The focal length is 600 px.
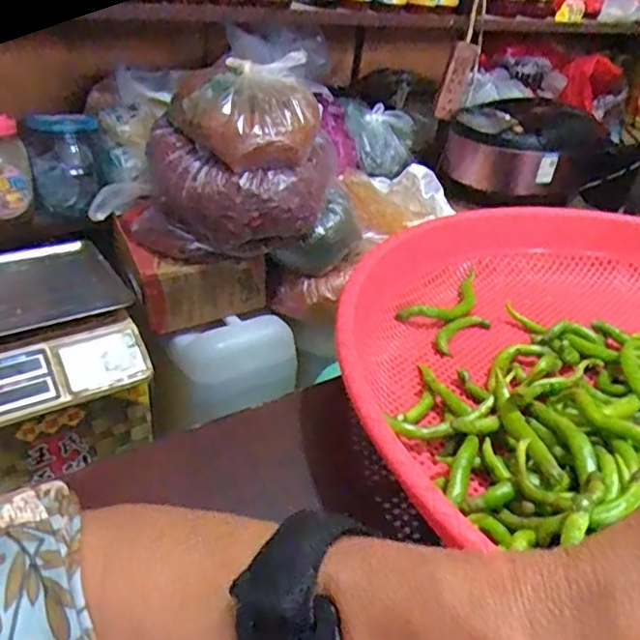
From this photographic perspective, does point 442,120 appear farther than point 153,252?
Yes

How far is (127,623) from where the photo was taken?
0.695 ft

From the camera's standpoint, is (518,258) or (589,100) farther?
(589,100)

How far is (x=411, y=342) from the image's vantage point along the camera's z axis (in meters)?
0.494

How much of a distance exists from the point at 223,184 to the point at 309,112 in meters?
0.184

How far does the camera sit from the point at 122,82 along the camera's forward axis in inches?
42.73

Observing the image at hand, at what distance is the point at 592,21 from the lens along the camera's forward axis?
1.563 metres

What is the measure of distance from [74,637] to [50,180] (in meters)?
1.229

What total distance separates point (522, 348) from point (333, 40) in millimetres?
1159

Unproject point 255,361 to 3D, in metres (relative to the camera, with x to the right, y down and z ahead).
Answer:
(-0.113, 0.072, 1.059)

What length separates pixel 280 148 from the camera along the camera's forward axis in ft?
3.123

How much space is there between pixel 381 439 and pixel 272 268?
755mm

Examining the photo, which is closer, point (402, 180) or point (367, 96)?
point (402, 180)

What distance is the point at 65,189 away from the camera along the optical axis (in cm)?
115.4

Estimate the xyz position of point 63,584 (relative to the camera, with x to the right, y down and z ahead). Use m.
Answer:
(-0.089, 0.091, 0.208)

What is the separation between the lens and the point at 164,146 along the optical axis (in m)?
1.001

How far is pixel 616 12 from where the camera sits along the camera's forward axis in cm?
157.7

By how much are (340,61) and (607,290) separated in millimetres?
1127

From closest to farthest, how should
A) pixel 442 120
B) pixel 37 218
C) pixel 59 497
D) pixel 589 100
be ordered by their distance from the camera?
pixel 59 497
pixel 37 218
pixel 442 120
pixel 589 100

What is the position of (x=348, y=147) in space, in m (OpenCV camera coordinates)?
(0.065, -0.396, 1.379)

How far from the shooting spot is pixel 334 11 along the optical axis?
1.287 m

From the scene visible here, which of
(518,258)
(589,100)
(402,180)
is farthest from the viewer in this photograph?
(589,100)

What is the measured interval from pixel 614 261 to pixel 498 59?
130.5 centimetres
